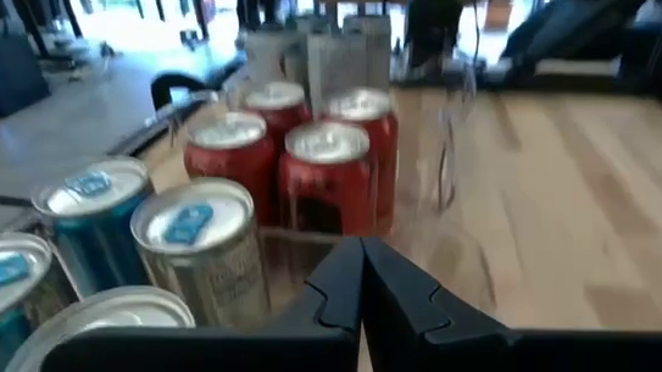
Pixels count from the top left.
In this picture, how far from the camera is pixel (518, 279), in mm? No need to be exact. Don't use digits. Two hundred ninety-nine millimetres
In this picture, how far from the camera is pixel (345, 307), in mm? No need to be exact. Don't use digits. Sixty-six millimetres
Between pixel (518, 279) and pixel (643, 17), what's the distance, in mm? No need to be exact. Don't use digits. Five hundred eighty-nine millimetres
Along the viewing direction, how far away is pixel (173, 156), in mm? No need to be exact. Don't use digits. Four hundred eighty-one millimetres
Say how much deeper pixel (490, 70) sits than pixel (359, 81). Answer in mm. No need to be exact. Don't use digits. Two hundred sixteen millimetres
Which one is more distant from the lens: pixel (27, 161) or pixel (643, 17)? Pixel (27, 161)
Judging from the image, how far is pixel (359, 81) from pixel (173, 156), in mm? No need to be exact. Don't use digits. Two hundred forty-two millimetres
